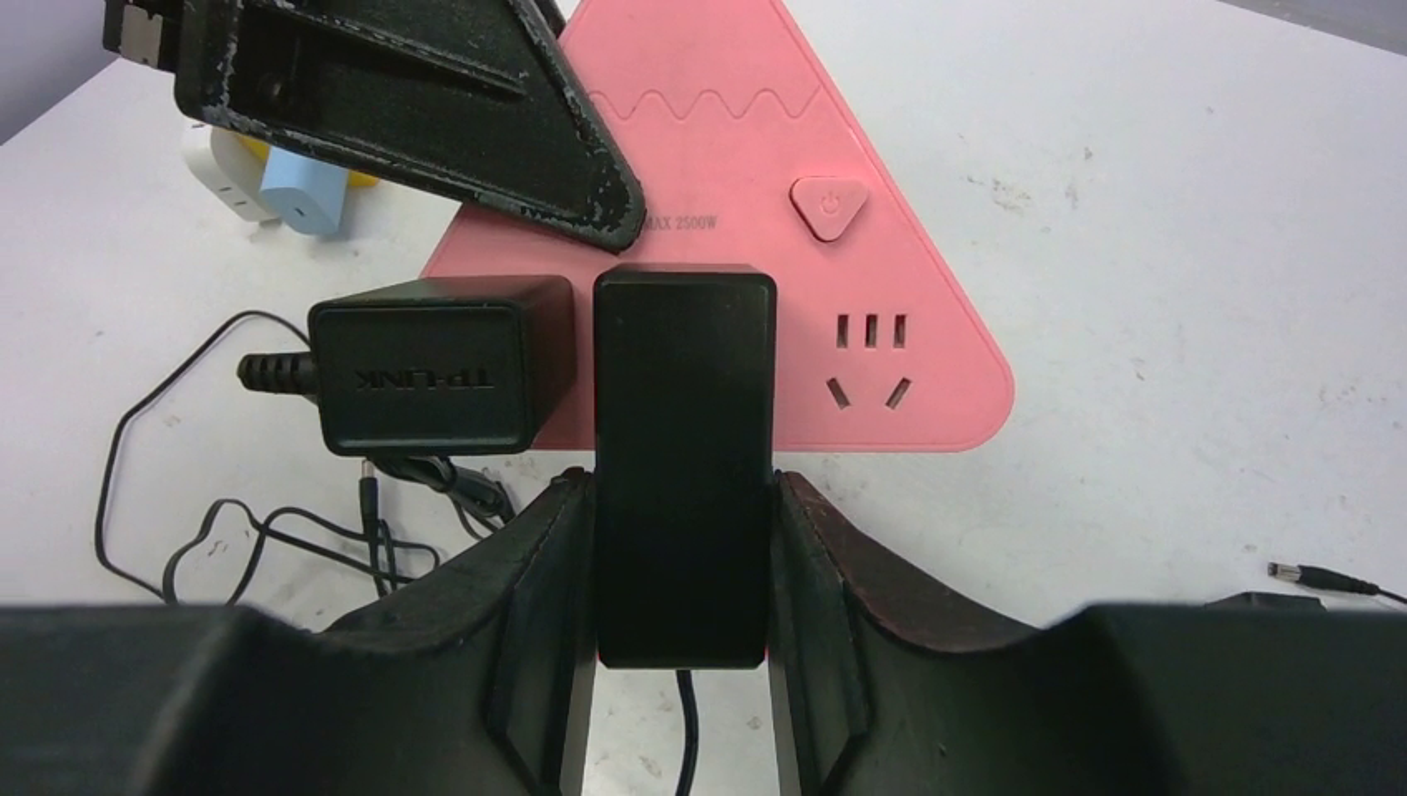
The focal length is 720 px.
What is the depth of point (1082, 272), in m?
0.367
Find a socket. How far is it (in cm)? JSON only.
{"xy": [865, 282], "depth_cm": 15.4}
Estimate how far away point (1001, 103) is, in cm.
42.2
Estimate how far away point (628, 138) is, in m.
0.151
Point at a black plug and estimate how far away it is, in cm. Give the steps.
Pixel: (684, 450)
Opposite edges: (685, 272), (685, 669)
Size in pixels = 669 − 272 = 397 px
Actual size ≈ 6.8 cm
Depth = focal length × actual size / size in pixels = 720 × 6.8 / 397 = 12.3 cm
